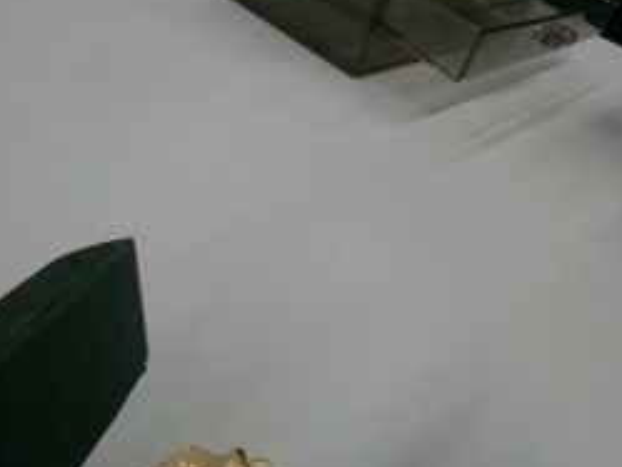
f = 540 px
Camera-to-point at (246,16) range? Round it. Say it as you would aloud. thirty-eight centimetres
For this image, determine the depth of the white worktop near (306,208). Round it. Say it as you would aloud. twenty-five centimetres
Is the point at (303,278) more distant from the camera than 40 centimetres? Answer yes or no. no
Roughly how far is the point at (340,201) from the point at (43,453) in the actual scene? Round it. Say it as you would aloud. nineteen centimetres
Not the pixel distance, the real one: how far is the point at (498,211) from the white worktop near (306,208)? Round it. Say it as you would aloud. ten centimetres
What depth would a depth sensor at the camera report for the point at (498,211)? Round it. Say it as you would aloud. twenty-seven centimetres
What is the distance between the point at (510,400) and the point at (303,278), measured point to point? Round it. Say it as you would aloud. nine centimetres
What distance is there between the point at (246,16) and the point at (390,223)? Round it. Say it as you would aloud. twenty-one centimetres
